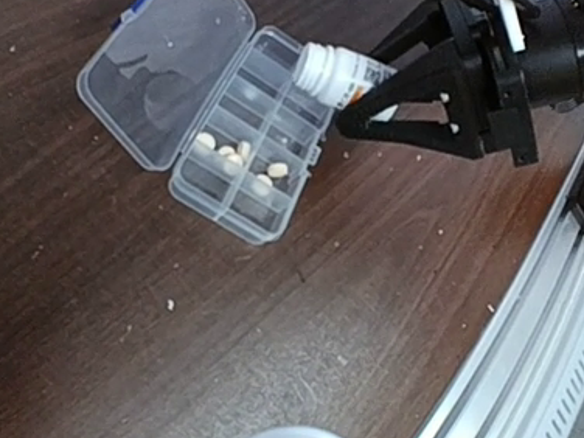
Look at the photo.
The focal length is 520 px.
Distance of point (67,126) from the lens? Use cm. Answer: 24.9 centimetres from the camera.
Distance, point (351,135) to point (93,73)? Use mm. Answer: Roughly 141 millimetres in a straight line.
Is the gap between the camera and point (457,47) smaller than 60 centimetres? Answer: Yep.
